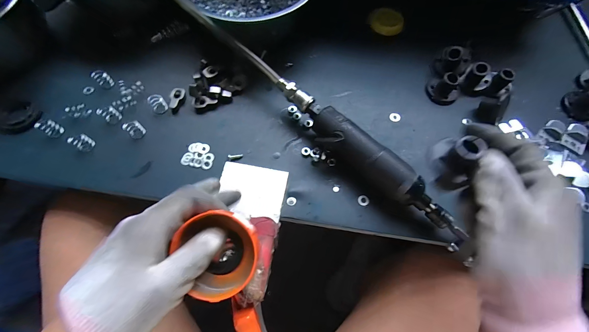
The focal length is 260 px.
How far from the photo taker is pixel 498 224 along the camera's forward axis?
169 mm

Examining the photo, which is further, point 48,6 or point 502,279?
point 48,6

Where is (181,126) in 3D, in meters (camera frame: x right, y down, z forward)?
(-0.142, -0.049, 0.321)

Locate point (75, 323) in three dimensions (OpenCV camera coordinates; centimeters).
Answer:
(-12.3, 8.8, 14.3)

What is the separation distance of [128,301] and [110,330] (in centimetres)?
1.7

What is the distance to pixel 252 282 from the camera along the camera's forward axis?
0.23 m

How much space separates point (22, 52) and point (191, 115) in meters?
0.22

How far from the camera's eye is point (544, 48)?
39.2cm

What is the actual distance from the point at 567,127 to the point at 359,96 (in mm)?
268

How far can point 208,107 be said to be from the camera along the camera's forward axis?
32.7 centimetres

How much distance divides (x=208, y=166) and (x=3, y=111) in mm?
268

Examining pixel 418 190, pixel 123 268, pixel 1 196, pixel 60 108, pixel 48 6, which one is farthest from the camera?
pixel 1 196

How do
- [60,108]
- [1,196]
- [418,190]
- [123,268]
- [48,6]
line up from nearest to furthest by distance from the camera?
1. [123,268]
2. [418,190]
3. [60,108]
4. [48,6]
5. [1,196]

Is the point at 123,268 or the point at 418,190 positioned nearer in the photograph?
the point at 123,268

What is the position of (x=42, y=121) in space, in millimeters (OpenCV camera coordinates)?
(-295, -53, 299)

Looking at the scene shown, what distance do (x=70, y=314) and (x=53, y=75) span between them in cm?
33.0

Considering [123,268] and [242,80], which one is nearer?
[123,268]

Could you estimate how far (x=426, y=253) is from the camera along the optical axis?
1.094 feet

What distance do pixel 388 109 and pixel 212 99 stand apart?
23.1 centimetres

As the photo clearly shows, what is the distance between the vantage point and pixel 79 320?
14.4 centimetres

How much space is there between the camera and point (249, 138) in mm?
315

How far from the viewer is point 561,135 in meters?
0.32

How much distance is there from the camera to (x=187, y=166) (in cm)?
30.0
